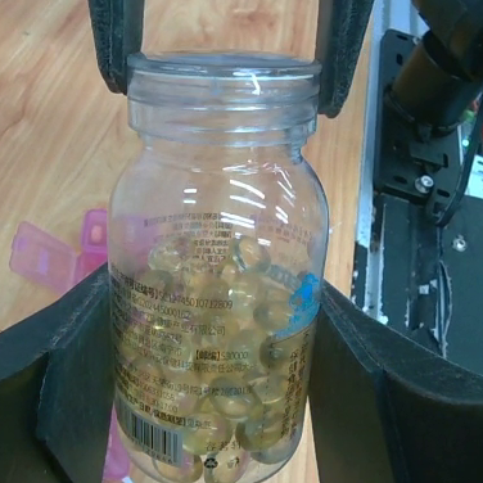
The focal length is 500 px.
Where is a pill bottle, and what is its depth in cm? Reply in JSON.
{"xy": [219, 233], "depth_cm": 9.5}
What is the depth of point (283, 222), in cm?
9.8
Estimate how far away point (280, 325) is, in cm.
10.2
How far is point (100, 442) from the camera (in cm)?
11.6
